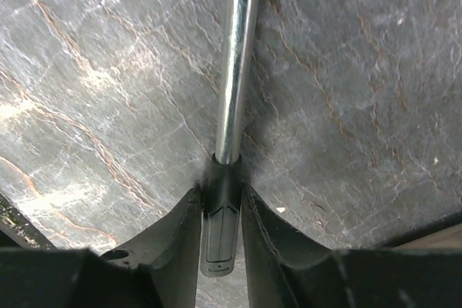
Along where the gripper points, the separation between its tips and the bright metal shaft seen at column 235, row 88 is 0.7 centimetres.
